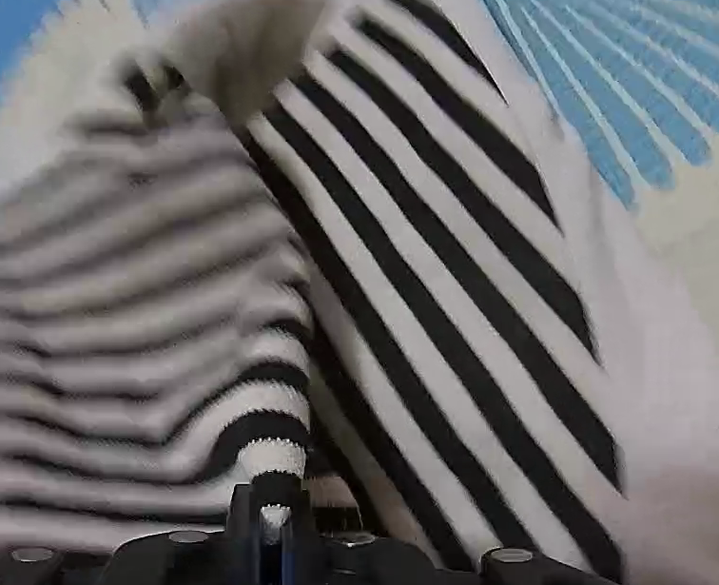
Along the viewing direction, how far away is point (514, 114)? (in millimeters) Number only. 212
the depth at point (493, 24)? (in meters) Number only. 0.229
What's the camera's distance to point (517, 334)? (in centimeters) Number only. 19.2
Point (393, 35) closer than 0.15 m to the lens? no
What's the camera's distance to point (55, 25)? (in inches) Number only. 15.2
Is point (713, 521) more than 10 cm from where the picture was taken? yes
